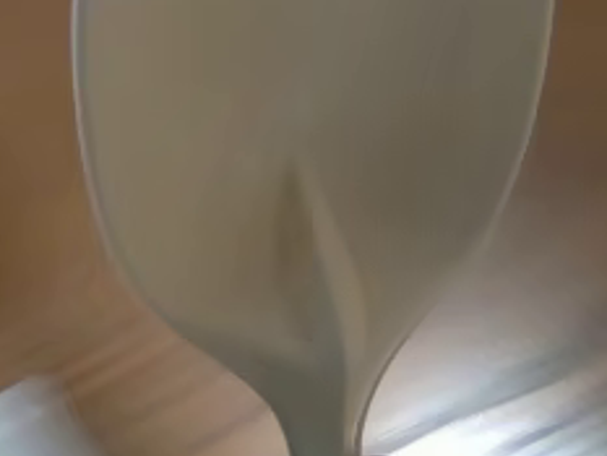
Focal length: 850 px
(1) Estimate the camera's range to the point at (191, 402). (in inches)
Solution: roughly 10 in
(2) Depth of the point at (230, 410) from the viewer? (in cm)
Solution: roughly 26 cm
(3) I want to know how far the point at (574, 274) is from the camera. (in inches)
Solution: roughly 9 in
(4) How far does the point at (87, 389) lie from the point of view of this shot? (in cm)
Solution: roughly 26 cm
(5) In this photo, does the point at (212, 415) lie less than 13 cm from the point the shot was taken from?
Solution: no
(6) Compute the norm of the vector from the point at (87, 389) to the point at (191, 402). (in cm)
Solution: roughly 3 cm
